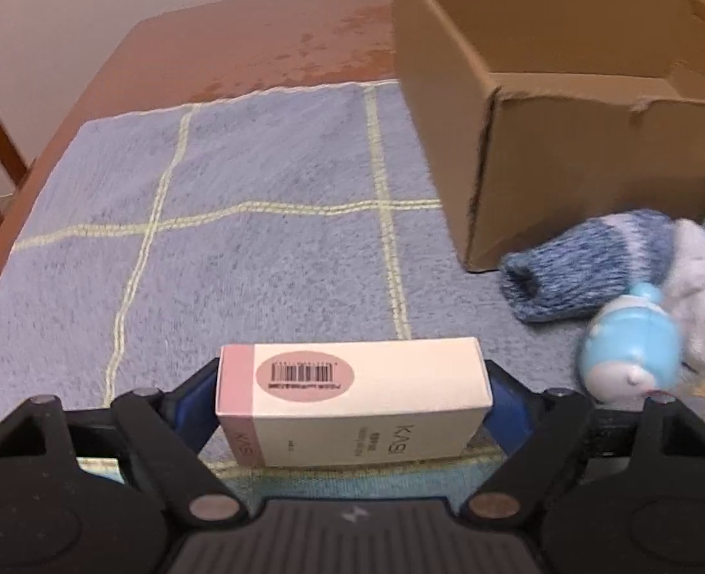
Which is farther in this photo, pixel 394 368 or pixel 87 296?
pixel 87 296

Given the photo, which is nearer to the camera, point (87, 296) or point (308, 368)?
point (308, 368)

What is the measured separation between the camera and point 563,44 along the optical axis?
34.3 centimetres

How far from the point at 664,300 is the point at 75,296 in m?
0.314

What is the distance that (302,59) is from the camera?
41.2cm

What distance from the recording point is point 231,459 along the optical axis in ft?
0.617

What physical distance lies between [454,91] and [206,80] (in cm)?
28.9

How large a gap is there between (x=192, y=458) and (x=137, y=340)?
0.173 metres

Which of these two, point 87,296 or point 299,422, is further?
point 87,296

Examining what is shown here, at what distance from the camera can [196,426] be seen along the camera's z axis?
11.7 centimetres

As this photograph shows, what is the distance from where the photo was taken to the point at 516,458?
0.075m

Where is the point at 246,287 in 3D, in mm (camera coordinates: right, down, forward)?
(-55, 1, 244)

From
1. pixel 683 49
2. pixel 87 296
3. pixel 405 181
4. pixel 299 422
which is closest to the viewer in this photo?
pixel 299 422

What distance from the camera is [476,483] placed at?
7.02 inches

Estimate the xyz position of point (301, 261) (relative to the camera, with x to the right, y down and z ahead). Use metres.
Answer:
(-0.027, -0.014, 0.253)

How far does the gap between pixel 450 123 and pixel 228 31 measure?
0.380 m

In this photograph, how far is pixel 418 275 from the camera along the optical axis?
0.244 m

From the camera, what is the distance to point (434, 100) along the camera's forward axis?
0.251 meters

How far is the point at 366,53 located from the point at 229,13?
23.9 centimetres

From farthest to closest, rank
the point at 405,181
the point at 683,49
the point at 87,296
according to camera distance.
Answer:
1. the point at 683,49
2. the point at 405,181
3. the point at 87,296

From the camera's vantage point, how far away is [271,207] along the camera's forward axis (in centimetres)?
28.0

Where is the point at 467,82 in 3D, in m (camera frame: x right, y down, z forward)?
(0.048, -0.084, 0.182)

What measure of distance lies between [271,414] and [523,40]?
1.192 ft
